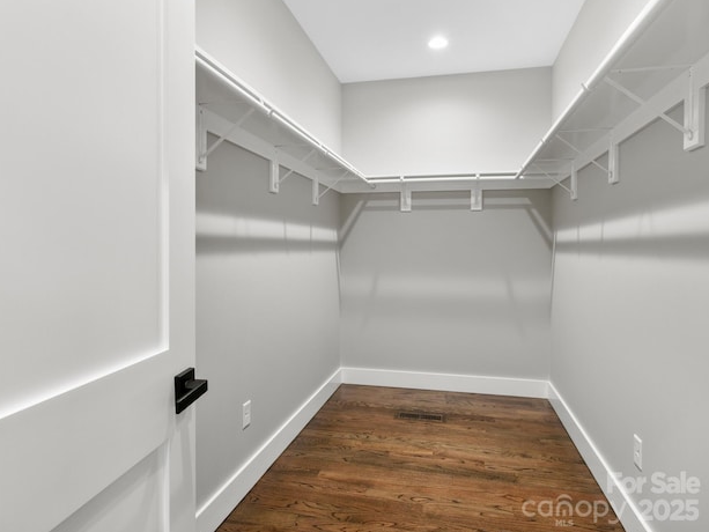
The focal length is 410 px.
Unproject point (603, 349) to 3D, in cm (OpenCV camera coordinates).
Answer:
(122, 41, 203)

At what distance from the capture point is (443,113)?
329 cm

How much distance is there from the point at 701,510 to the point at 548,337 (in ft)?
6.70

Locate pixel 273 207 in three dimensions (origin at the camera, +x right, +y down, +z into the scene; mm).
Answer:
(-428, -309, 2187)

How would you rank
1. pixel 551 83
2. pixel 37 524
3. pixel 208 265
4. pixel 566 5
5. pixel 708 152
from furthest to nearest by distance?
pixel 551 83
pixel 566 5
pixel 208 265
pixel 708 152
pixel 37 524

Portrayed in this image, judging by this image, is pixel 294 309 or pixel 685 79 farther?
pixel 294 309

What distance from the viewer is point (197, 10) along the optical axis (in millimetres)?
1507

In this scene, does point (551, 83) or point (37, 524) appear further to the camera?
point (551, 83)

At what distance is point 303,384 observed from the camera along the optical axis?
2692mm

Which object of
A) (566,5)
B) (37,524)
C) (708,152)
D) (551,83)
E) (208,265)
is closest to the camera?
(37,524)

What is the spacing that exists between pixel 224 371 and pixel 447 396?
2.02 metres

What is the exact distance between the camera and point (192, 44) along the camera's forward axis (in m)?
0.88

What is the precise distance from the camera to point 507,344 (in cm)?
326

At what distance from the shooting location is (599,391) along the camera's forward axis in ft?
6.79

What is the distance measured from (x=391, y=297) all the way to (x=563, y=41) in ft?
7.15

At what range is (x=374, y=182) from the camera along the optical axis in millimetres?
3111

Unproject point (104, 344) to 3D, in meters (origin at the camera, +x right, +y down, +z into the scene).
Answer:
(-0.38, 0.12, 0.64)

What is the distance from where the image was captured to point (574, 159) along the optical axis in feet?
8.15

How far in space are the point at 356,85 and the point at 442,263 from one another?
1644 mm

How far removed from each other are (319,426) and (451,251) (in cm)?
166

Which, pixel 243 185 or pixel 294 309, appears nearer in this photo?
pixel 243 185

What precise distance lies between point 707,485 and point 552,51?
274 cm

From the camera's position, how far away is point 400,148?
3.39 m
